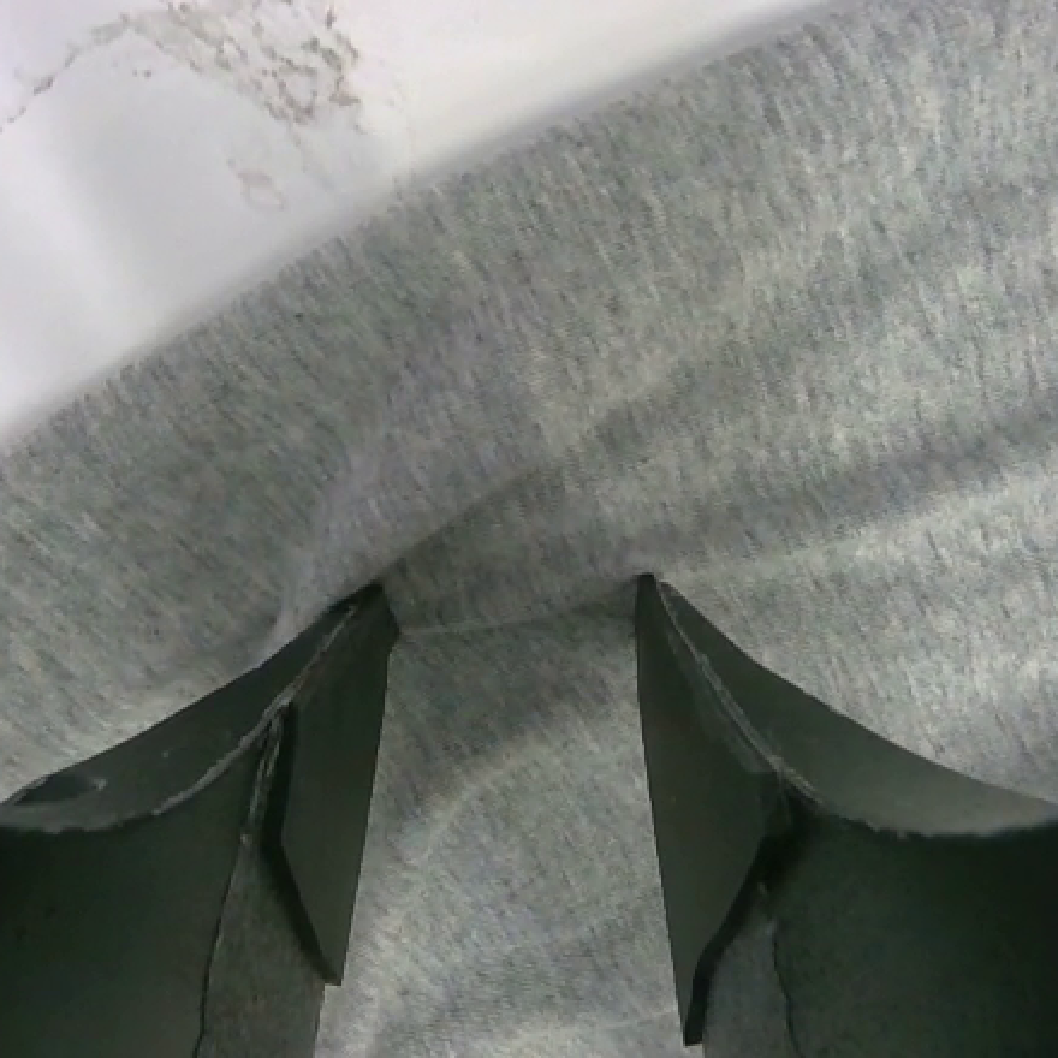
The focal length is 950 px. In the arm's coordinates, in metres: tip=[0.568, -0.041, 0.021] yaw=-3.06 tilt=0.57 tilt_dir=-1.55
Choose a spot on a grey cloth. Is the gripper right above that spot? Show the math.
Grey cloth: pixel (864, 335)
Where the gripper would land: (505, 602)
Offset right in the picture: about 0.053 m
Offset up in the picture: about 0.042 m
Picture right, in the arm's axes = (cos(yaw), sin(yaw)) = (cos(-3.06), sin(-3.06)) = (-0.997, -0.082)
Picture up, in the arm's axes = (-sin(yaw), cos(yaw)) = (0.082, -0.997)
Move = offset right * picture right + offset up * picture up = 0.053 * (-0.997, -0.082) + 0.042 * (0.082, -0.997) = (-0.049, -0.046) m
Goal = tip + move = (0.568, -0.041) + (-0.049, -0.046) = (0.519, -0.087) m
Length of the move = sqrt((-0.049)^2 + (-0.046)^2) = 0.067 m
Lined up (within 0.02 m)? 0.067 >= 0.02, so no
